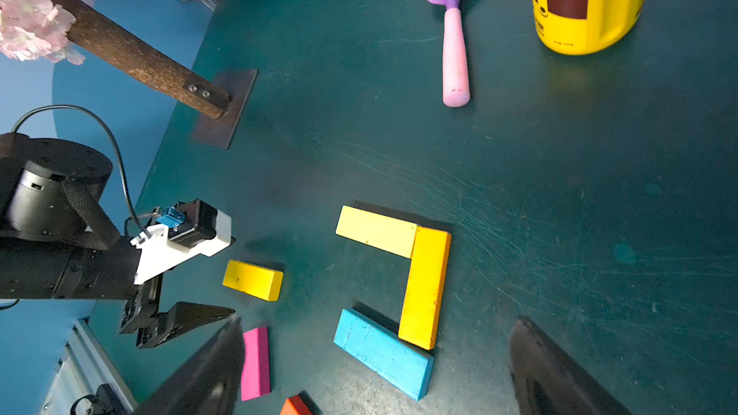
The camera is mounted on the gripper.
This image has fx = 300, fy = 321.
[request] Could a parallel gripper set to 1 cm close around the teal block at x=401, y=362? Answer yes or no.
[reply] no
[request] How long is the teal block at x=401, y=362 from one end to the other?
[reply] 9.1 cm
